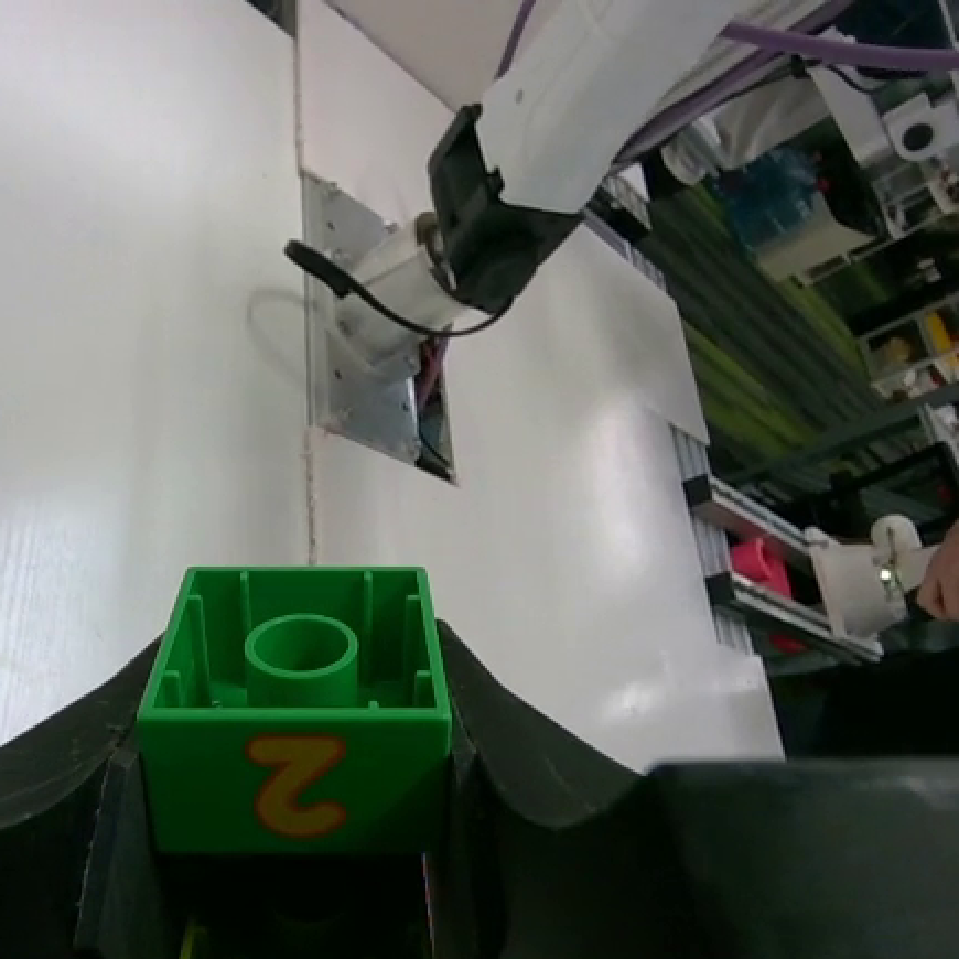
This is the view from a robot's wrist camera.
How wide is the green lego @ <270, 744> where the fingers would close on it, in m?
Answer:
About 0.034 m.
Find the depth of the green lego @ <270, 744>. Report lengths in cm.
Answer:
About 9.4 cm.
